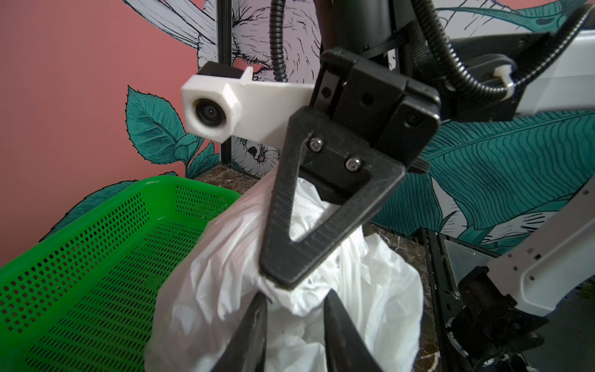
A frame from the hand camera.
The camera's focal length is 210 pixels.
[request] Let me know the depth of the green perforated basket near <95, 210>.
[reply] Estimated at 37.4 centimeters.
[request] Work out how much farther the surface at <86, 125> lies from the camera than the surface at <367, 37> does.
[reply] Just about 28.3 centimeters.
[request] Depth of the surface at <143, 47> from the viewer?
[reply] It's 47.3 centimeters away.
